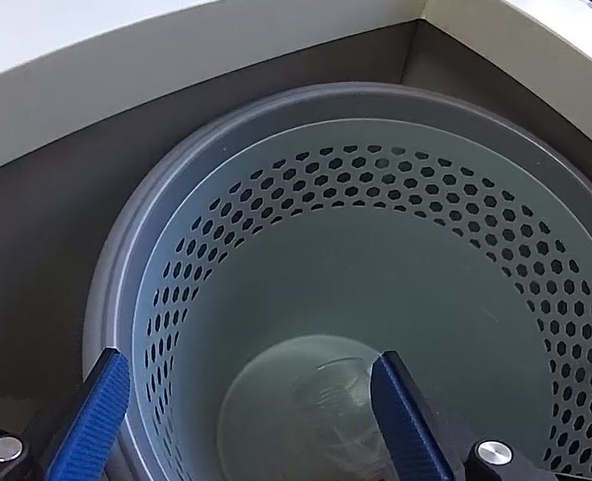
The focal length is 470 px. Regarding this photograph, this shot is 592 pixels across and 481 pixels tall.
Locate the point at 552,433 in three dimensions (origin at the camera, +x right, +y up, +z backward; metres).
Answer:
(0.159, -0.116, -0.238)

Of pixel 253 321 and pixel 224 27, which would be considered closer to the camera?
pixel 224 27

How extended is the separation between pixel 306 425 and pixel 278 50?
276mm

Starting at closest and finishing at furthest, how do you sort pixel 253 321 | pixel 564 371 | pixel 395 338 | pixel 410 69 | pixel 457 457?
pixel 457 457, pixel 564 371, pixel 410 69, pixel 253 321, pixel 395 338

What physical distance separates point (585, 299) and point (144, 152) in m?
0.247

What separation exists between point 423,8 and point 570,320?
0.661 feet

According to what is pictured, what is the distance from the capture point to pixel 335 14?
0.204 meters

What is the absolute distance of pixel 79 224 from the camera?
7.71 inches

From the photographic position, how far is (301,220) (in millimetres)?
300

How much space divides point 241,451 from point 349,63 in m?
0.287

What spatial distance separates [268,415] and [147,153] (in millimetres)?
240

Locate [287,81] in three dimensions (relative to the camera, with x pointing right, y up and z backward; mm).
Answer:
(-3, 79, -225)

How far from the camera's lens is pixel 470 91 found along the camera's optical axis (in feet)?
0.864

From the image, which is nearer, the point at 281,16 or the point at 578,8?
the point at 281,16

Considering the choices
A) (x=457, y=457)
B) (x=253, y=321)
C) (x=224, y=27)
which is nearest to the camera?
(x=457, y=457)

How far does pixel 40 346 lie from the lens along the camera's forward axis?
22.6 cm

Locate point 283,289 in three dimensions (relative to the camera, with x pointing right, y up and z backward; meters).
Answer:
(-0.009, -0.036, -0.344)

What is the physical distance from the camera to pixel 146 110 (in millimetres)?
178

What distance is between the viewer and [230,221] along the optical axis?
0.254 m

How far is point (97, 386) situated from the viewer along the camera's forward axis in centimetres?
9.3

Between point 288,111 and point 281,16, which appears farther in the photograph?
point 288,111

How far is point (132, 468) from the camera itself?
126mm

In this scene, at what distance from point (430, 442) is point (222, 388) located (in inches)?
11.62
